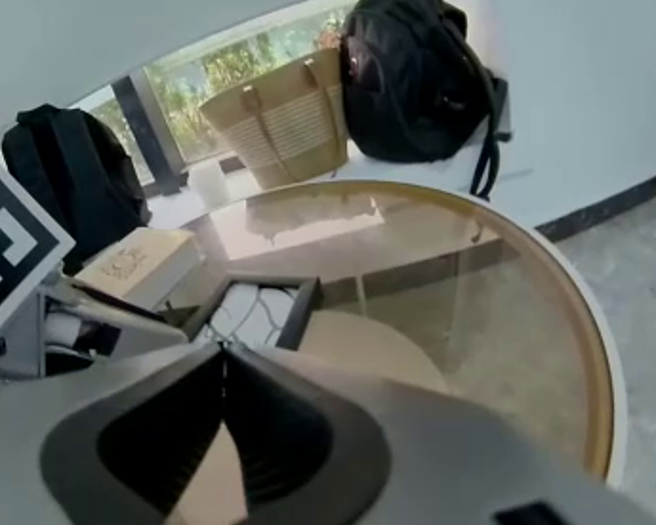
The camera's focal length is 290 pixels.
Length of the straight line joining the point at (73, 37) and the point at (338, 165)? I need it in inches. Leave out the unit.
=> 31.4
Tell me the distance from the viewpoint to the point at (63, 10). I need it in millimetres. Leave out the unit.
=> 346
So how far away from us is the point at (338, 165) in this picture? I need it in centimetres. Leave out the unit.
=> 65.6
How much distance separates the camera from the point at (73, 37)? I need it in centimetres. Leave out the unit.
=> 40.0
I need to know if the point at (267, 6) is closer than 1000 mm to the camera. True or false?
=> True
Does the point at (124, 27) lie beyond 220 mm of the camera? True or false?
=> True
